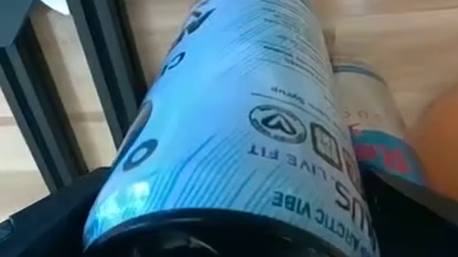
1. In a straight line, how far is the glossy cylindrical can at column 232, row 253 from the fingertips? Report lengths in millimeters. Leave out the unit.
41
